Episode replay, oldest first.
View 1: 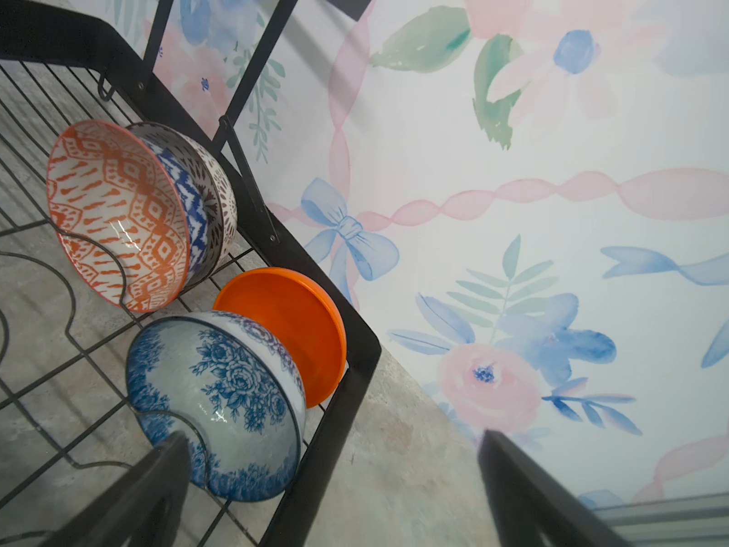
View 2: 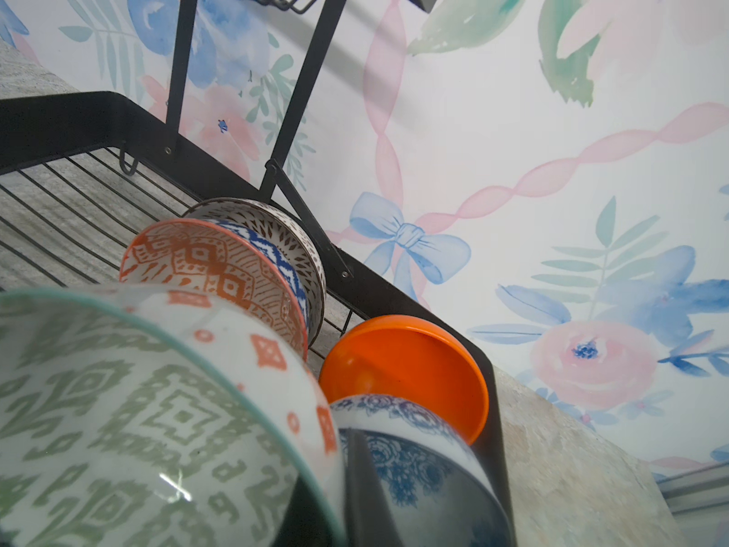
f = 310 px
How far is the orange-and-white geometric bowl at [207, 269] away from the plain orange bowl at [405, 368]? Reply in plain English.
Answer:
About 15.6 cm apart.
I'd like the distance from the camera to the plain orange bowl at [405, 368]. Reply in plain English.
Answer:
About 22.8 cm from the camera.
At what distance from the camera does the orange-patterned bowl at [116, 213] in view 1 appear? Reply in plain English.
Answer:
I'd say 22.8 cm.
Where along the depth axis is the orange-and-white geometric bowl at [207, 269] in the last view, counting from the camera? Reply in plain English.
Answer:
The depth is 20.5 cm.
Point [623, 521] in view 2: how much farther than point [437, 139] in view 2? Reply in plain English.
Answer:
I'd say 5.9 cm.
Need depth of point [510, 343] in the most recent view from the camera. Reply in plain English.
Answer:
Its depth is about 41.1 cm.
